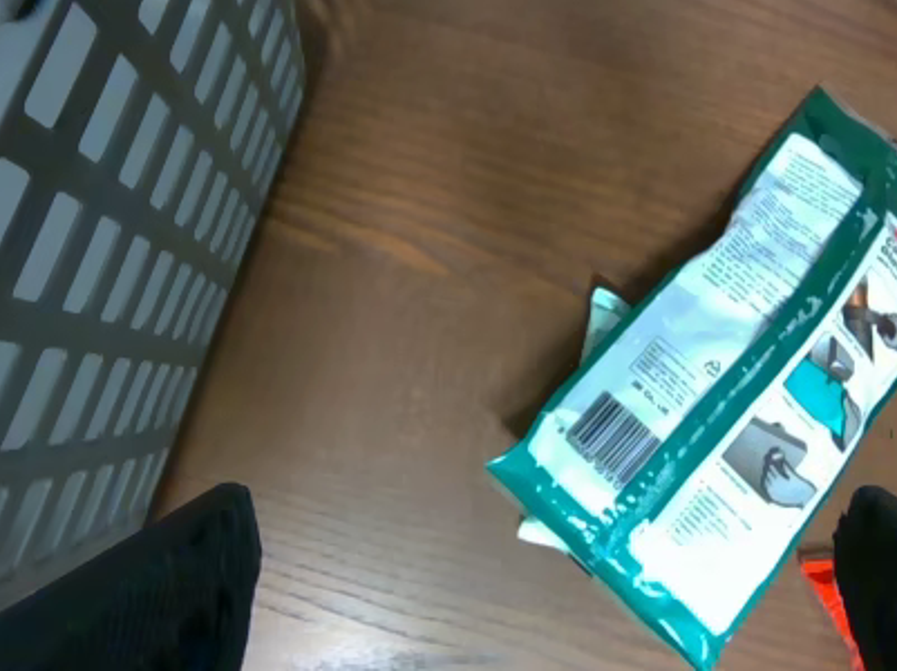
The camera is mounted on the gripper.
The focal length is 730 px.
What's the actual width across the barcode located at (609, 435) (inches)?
Just about 1.4 in.
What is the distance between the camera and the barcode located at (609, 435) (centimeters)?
Estimated at 33.8 cm.
